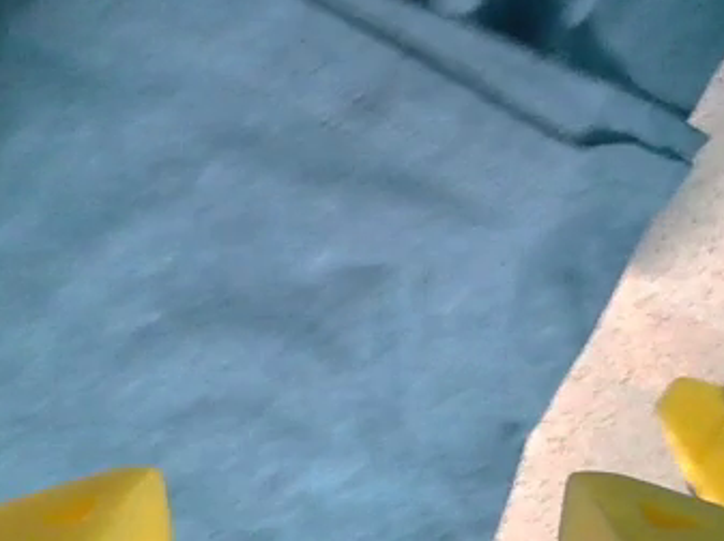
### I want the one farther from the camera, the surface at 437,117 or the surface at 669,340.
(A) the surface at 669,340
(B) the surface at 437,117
(A) the surface at 669,340

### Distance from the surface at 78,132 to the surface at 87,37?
1.6 centimeters.

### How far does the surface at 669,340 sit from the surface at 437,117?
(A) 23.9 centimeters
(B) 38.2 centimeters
(A) 23.9 centimeters

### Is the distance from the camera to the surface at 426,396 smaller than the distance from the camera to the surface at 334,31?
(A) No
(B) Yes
(A) No

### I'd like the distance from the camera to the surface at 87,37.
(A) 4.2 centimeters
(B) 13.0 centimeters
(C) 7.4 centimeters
(B) 13.0 centimeters

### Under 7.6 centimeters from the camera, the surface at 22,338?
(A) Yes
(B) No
(B) No

